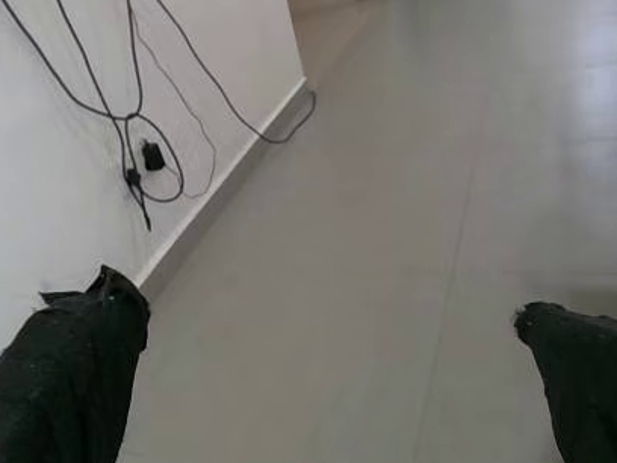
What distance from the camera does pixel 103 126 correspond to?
51.95 inches

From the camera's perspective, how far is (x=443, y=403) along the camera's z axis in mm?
1035

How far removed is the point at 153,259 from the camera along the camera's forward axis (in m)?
1.485

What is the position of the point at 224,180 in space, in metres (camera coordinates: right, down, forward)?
(-0.240, -0.142, 1.770)

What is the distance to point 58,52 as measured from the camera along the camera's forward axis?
3.938ft

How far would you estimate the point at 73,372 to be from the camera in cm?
7.4

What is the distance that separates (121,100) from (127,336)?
1.363m

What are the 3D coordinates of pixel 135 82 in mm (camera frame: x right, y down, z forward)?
(-395, -338, 1411)

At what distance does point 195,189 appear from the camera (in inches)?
64.46

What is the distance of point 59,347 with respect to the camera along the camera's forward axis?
2.99 inches

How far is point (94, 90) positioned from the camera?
1293 millimetres

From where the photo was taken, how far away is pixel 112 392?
8.4cm

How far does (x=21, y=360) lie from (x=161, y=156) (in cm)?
144.8

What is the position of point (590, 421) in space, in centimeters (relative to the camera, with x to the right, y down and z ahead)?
(3.8, 2.6, 8.4)
